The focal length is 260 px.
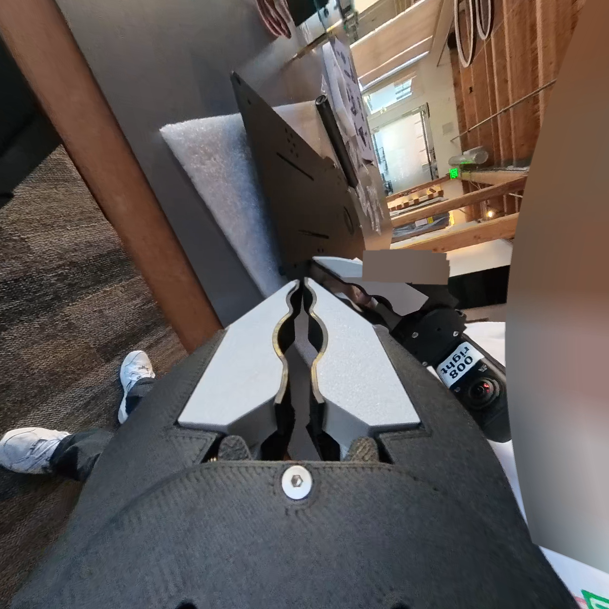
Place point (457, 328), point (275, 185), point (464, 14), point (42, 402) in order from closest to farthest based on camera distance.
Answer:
1. point (275, 185)
2. point (457, 328)
3. point (42, 402)
4. point (464, 14)

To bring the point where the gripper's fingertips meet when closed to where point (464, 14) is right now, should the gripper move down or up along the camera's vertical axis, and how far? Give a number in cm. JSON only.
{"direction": "up", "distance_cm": 392.6}

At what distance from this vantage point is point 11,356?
77.0cm

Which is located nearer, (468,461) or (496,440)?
(468,461)

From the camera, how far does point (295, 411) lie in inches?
6.19

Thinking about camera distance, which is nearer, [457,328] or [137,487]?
[137,487]

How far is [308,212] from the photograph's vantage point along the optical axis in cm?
20.8

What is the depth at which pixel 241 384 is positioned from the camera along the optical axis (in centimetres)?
7.5

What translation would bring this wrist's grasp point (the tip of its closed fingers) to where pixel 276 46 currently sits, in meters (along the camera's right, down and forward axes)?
(-0.027, -0.240, 0.099)

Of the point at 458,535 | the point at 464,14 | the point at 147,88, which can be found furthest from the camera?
the point at 464,14

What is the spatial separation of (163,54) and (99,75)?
4.5cm

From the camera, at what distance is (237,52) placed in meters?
0.18

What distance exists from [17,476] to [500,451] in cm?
117.5

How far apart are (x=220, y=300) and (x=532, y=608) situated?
0.12 m

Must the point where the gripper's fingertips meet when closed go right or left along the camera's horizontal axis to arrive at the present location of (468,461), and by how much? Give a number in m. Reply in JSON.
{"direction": "right", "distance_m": 0.037}

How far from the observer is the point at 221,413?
0.221ft

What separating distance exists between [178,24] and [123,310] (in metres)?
1.19

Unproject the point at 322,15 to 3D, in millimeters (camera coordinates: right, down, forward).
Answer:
(18, -290, 256)

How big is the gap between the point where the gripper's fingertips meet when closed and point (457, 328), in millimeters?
163

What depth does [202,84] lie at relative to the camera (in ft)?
0.45

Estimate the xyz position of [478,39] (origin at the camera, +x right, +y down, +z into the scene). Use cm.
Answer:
(270.5, -411.2, 396.5)

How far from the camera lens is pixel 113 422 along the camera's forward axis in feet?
3.16

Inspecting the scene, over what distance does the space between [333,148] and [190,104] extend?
303mm

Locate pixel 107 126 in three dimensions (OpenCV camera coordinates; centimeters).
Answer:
(-7.2, -6.5, 9.4)

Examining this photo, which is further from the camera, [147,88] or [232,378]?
[147,88]

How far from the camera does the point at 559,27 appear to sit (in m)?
3.37

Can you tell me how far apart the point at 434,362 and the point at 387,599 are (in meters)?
0.24
